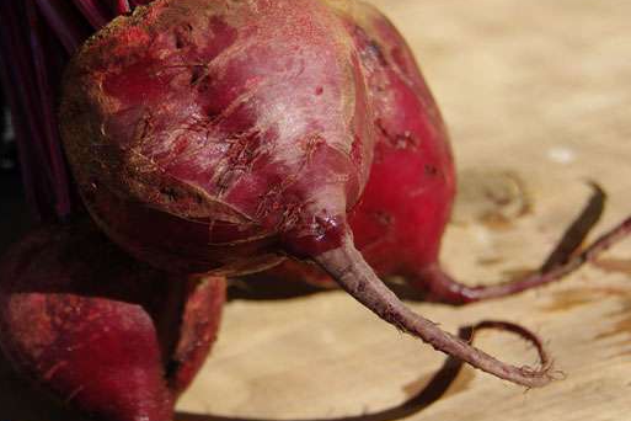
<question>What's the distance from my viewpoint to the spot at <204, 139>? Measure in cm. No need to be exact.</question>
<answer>42</answer>
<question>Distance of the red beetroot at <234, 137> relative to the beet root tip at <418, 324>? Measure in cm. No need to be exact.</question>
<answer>6</answer>
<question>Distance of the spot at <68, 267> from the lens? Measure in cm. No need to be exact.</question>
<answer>46</answer>
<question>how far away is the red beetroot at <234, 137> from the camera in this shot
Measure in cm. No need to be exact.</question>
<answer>42</answer>
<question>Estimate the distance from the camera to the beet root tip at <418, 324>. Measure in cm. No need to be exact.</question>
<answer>42</answer>
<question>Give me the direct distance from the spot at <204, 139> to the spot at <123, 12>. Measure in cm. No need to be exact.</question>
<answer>5</answer>
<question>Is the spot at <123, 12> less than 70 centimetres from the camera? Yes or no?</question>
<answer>yes</answer>
